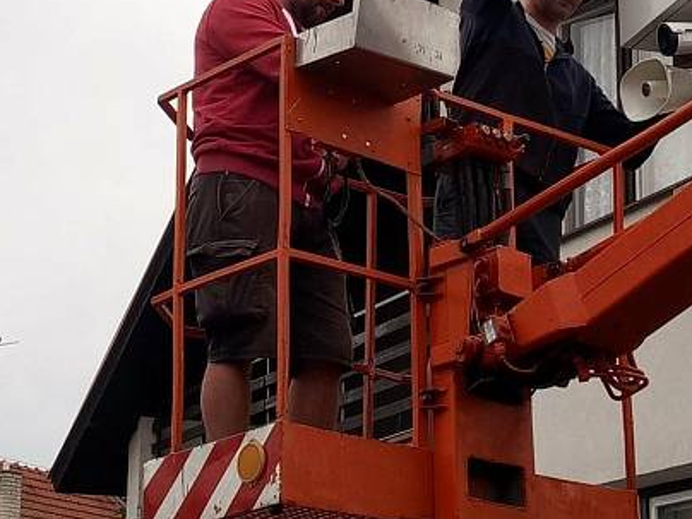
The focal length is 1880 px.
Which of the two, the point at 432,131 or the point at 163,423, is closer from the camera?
the point at 432,131

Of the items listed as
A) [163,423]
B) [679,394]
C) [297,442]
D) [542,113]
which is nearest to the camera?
[297,442]

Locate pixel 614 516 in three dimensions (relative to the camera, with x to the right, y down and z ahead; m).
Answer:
(0.82, 0.79, 5.81)

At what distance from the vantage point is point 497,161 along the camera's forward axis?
5.91m

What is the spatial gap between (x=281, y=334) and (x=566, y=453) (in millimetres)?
4164

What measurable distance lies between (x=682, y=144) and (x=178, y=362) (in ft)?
13.6

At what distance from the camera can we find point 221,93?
5875mm

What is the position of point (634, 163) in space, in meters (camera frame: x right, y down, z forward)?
(1.19, -0.40, 7.72)

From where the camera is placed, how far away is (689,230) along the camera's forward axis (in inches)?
199

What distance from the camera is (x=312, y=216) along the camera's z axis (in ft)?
19.4

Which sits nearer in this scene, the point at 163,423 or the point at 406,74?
the point at 406,74

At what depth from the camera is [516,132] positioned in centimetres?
674

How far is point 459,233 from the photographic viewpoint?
19.2 feet

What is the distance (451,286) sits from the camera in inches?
219

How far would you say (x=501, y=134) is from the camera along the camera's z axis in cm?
594

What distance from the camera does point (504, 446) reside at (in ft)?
17.9

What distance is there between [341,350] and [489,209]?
0.64m

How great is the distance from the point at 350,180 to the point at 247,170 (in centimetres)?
36

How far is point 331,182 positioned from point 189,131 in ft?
1.85

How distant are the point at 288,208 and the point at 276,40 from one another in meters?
0.55

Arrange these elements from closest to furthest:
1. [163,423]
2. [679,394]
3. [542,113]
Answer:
1. [542,113]
2. [679,394]
3. [163,423]

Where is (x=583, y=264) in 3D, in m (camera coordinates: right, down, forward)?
(0.69, 0.01, 5.43)

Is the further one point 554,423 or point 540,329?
point 554,423
